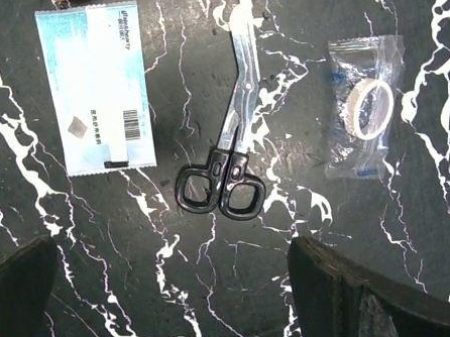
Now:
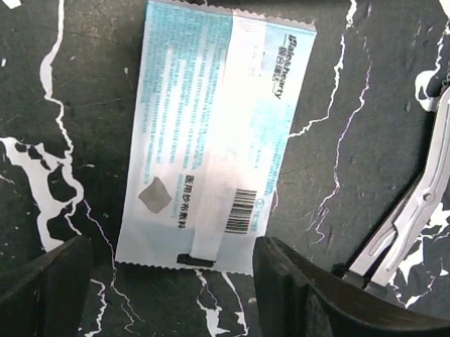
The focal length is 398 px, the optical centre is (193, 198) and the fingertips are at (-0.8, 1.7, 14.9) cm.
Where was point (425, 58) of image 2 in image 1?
out of view
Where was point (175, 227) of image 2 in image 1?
[95, 144]
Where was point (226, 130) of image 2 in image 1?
[104, 76]
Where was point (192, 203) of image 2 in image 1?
[100, 127]
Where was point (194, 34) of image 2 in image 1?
[66, 26]
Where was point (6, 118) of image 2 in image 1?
out of view
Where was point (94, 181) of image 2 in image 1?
[41, 128]
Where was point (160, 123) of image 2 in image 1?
[65, 83]
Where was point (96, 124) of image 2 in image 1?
[31, 94]
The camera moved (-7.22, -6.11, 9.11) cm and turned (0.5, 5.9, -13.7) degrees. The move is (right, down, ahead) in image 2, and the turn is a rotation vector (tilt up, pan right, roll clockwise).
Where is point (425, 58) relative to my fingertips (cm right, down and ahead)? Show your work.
In image 1: out of view, so can't triangulate
Depth by eye ≈ 14.9 cm
Right of the camera = (x − centre x) × depth / focal length = (425 − 193) × 14.9 / 398 = 8.7 cm
Down from the camera = (y − centre y) × depth / focal length = (58 − 198) × 14.9 / 398 = -5.2 cm
Offset = (right, down, depth) − fingertips = (8.7, -5.2, 14.9) − (-0.8, 1.7, 14.9) = (9.5, -6.9, 0.0) cm
If I closed now, would that point be between the fingertips? no
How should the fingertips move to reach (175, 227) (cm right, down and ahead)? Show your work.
In image 1: (95, 144)
Lens distortion: small
With the camera's turn undone = (95, 144) rotated by (-0.5, -5.9, 13.7) degrees = (67, 119)
Disparity in x = 67 − 175 = -108 px
Pixels from centre = 67 − 193 = -126 px
Depth = (focal length × move right − pixels from centre × move ahead) / disparity = (398 × (-7.22) − (-126) × 9.11) / (-108) = (-2873.56 − (-1147.86)) / (-108) = -1725.7 / (-108) = 16.0 cm
Right of the camera = (x − centre x) × depth / focal length = (175 − 193) × 16.0 / 398 = -0.7 cm
Down from the camera = (y − centre y) × depth / focal length = (227 − 198) × 16.0 / 398 = 1.2 cm
Offset = (right, down, depth) − fingertips = (-0.7, 1.2, 16.0) − (-0.8, 1.7, 14.9) = (0.1, -0.5, 1.1) cm
If I closed now, would that point be between the fingertips? maybe
